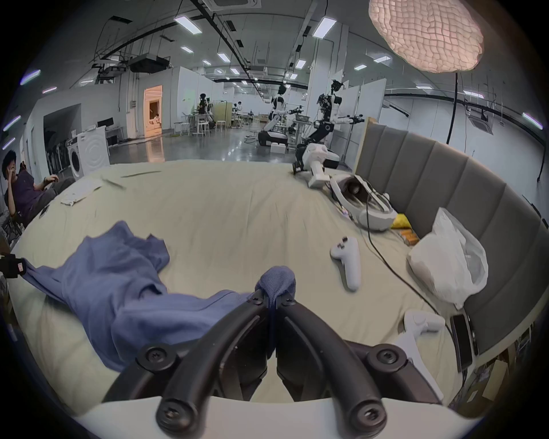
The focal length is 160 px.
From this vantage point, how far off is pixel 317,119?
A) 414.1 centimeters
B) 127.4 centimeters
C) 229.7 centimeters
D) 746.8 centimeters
C) 229.7 centimeters

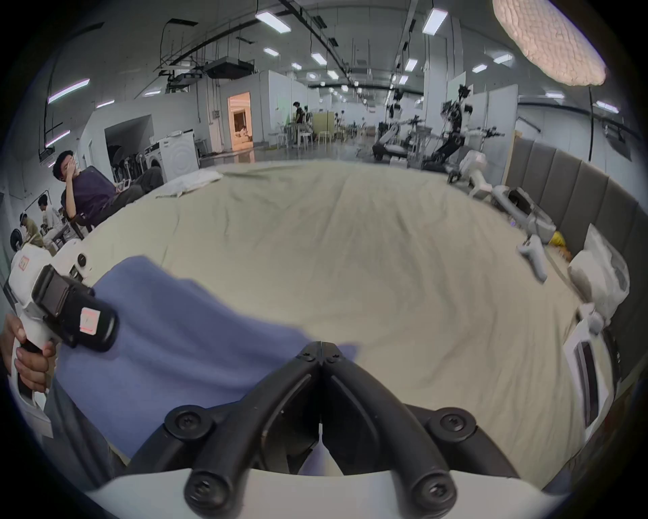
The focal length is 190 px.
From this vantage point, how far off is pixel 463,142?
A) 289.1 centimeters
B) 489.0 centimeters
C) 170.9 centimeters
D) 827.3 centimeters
C) 170.9 centimeters

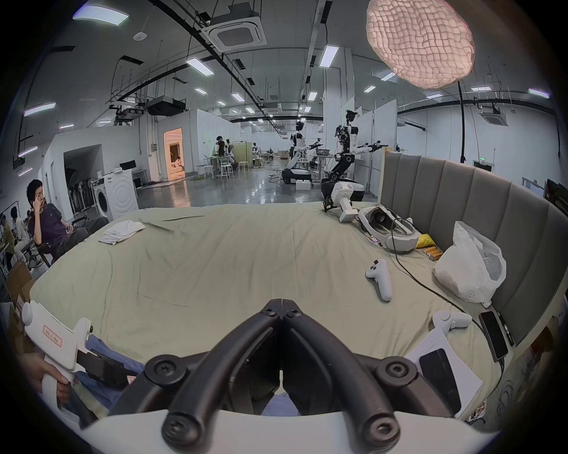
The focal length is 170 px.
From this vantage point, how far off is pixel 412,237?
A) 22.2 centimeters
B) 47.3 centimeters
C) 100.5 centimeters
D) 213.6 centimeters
B) 47.3 centimeters

